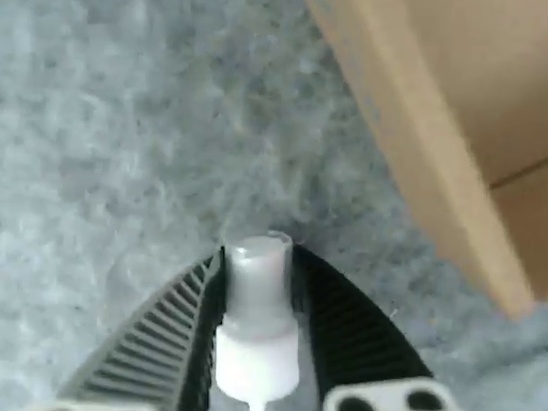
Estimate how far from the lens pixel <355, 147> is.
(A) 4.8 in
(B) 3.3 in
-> A
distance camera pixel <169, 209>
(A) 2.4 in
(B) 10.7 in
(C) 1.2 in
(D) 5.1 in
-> D
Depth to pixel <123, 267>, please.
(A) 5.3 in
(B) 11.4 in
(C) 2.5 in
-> A
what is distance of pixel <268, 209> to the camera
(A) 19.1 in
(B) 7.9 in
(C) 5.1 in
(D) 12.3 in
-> C
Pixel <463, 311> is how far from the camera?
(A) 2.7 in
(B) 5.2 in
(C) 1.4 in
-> B
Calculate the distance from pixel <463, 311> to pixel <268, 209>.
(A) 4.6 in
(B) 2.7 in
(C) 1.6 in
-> B
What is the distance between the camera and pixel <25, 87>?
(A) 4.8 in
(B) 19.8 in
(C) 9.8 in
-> A
